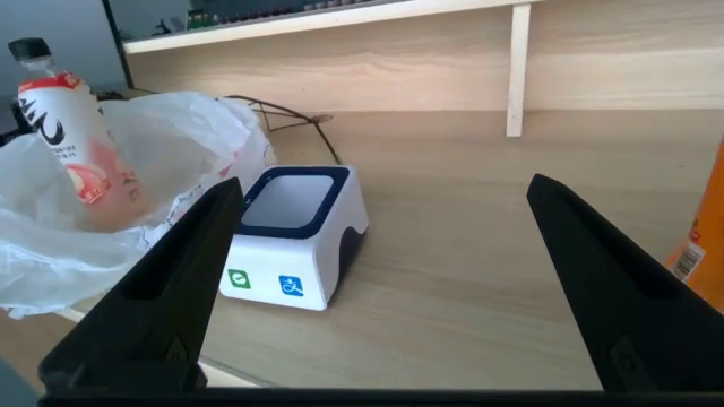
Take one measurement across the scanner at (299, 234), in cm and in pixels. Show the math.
Actual size ~ 12.4 cm
Opposite edges: (279, 305), (319, 166)
Size in pixels = sqrt((319 - 279)**2 + (305 - 166)**2) = 145 px
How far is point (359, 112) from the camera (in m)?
0.682
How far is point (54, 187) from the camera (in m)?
0.432
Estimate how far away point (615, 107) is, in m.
0.498
